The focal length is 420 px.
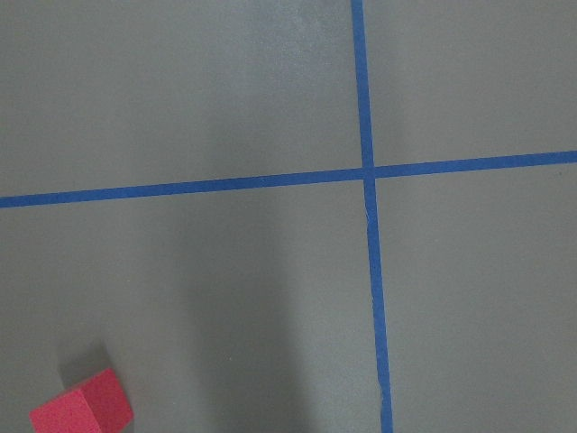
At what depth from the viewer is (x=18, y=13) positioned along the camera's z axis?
0.39 meters

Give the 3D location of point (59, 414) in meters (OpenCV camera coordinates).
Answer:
(-0.184, 0.160, 0.331)

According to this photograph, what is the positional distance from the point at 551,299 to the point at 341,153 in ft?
0.72

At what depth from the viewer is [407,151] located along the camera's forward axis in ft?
1.19

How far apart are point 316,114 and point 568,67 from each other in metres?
0.22

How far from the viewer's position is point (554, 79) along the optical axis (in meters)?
0.35

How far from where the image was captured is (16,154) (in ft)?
1.27

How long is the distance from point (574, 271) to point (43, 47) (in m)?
0.52

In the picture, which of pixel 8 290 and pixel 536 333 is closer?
pixel 536 333

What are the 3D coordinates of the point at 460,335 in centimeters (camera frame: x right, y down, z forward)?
(14.9, 10.4, 36.0)

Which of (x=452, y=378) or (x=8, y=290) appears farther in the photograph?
(x=8, y=290)

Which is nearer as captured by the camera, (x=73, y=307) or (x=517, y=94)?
(x=517, y=94)

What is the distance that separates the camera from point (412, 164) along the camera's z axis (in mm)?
362

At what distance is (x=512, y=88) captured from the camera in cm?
35.7

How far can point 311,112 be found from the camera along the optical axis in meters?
0.37

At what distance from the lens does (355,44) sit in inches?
14.40

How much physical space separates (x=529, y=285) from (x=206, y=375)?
294 mm

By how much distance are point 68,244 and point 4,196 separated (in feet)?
0.25

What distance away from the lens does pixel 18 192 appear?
0.39 metres

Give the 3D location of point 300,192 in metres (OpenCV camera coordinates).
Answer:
(0.011, -0.020, 0.370)

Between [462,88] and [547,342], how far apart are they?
23.0 centimetres
